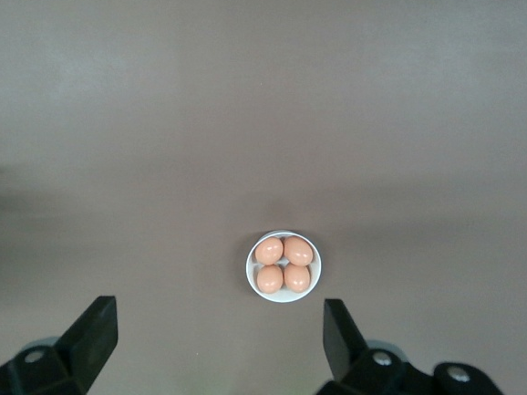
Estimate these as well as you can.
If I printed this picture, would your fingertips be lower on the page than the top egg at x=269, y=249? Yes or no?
Yes.
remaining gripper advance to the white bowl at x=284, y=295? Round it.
About 15 inches.
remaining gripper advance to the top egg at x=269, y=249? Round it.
About 15 inches.
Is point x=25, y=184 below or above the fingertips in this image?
Above.
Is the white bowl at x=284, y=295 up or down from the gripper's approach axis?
Down.
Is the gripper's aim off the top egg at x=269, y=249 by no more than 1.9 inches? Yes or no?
No.
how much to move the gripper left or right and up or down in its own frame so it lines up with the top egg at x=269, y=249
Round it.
Right 2 inches, down 4 inches.
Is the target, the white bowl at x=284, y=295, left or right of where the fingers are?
Right.
